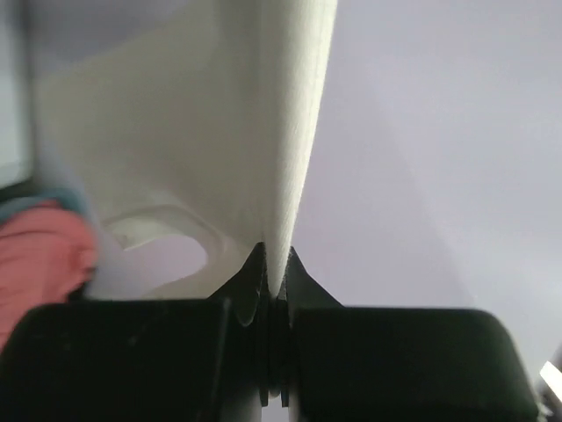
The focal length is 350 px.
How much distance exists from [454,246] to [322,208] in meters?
0.180

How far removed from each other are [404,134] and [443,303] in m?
0.250

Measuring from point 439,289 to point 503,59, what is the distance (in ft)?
0.967

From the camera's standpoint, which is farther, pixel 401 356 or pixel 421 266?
pixel 421 266

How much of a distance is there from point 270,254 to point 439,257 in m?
0.395

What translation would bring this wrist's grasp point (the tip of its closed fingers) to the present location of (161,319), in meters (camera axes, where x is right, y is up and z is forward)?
(-0.009, 0.007, -0.116)

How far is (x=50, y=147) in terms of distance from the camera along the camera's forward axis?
1.675ft

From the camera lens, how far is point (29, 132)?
506mm

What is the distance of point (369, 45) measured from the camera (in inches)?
14.94

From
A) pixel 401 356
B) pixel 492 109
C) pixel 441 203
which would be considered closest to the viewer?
pixel 401 356

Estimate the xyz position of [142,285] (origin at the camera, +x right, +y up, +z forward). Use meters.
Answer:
(-0.239, -0.128, 0.587)

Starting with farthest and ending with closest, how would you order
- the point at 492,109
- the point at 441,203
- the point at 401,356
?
the point at 441,203 > the point at 492,109 > the point at 401,356

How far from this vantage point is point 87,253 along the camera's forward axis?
0.560 m

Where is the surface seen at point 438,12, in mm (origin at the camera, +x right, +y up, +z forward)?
(164, 208, 358)

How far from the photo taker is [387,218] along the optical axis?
44.8 cm

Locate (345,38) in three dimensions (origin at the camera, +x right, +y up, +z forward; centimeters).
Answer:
(7.1, 19.2, 38.2)

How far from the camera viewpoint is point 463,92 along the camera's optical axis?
382 millimetres

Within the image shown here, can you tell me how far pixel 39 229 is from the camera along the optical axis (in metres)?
0.463

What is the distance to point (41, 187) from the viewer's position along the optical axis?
533mm

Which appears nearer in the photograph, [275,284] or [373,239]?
[275,284]

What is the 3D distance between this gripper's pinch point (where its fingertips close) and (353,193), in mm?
311

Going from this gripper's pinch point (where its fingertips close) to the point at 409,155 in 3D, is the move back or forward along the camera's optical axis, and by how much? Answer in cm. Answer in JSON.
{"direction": "forward", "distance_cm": 26.6}

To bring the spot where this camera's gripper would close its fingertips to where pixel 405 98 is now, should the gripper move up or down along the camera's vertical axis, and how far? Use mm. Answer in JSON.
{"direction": "up", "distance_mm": 146}

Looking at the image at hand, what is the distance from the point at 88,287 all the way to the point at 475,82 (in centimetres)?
66.0

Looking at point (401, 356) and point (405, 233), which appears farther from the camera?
point (405, 233)

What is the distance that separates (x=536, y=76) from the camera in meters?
0.367

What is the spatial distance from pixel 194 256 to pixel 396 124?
356 mm
